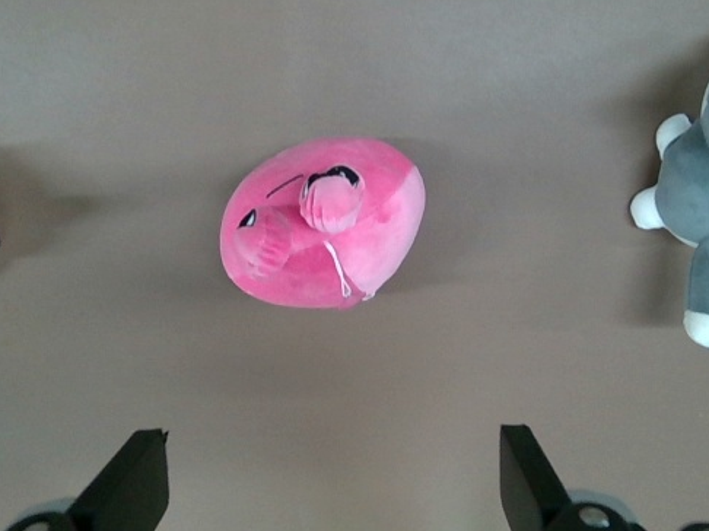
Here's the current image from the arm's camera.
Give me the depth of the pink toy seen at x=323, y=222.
0.387 m
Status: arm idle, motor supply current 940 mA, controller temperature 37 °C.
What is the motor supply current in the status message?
940 mA
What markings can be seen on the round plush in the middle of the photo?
It has black-and-white eye shapes and a thin dark line on it.
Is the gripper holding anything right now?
No, the gripper's jaws are open and not holding anything.
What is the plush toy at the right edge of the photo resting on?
It is resting on a plain, light greyish-beige surface.
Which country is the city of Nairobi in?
Kenya
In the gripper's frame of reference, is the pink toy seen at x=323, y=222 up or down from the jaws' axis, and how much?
Up: 0.040 m
